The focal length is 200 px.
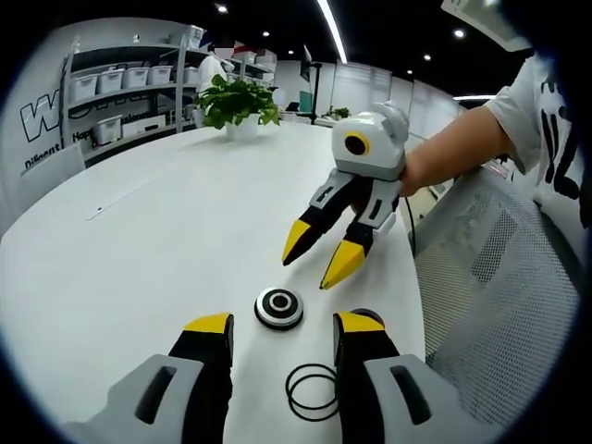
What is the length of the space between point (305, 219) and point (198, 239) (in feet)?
0.489

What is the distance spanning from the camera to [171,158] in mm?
544

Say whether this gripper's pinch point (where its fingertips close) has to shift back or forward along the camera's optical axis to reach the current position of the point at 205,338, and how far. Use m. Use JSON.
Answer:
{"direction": "back", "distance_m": 0.040}

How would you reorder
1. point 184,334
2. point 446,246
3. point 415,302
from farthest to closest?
point 446,246 → point 415,302 → point 184,334

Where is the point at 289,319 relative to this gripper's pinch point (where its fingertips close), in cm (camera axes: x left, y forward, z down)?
(0.6, 3.6, 2.1)

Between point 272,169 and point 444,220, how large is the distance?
410 mm

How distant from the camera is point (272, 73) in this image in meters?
3.571

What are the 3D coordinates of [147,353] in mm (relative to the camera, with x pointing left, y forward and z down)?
(129, 109, 115)

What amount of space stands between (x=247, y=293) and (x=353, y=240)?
0.117 metres

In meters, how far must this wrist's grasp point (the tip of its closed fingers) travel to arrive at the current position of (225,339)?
0.051

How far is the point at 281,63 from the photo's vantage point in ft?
13.249

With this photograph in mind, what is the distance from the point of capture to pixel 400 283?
0.709 feet

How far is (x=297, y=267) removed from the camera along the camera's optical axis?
226 millimetres

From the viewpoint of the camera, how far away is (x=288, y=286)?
0.664 feet

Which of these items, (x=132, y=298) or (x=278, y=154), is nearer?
(x=132, y=298)

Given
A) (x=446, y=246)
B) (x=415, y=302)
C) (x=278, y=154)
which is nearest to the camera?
(x=415, y=302)

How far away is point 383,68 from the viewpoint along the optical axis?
3.645m

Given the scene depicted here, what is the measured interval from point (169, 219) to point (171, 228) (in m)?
0.025

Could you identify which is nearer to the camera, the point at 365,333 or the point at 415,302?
the point at 365,333

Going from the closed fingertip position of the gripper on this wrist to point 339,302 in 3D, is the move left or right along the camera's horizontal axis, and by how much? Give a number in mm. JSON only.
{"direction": "right", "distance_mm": 45}

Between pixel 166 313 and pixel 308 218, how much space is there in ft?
0.585

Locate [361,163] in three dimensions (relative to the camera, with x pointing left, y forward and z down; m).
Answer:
(-0.072, 0.189, -0.065)

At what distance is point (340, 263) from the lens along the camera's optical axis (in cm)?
16.1

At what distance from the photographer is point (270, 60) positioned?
3226 mm

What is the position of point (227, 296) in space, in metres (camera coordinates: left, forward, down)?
(0.066, 0.181, 0.072)

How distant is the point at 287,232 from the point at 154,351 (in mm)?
225
